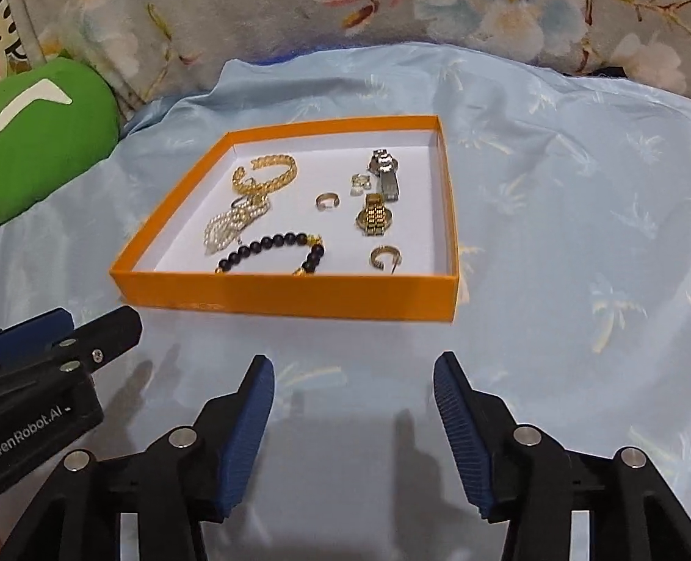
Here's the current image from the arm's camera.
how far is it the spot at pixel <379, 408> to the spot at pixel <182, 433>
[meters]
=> 0.098 meters
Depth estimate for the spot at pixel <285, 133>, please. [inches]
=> 13.3 inches
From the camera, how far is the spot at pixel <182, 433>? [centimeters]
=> 7.6 centimeters
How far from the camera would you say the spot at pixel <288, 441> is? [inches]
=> 5.9 inches
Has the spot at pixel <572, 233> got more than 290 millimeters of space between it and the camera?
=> no
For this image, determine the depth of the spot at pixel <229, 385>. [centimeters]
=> 17.4 centimeters
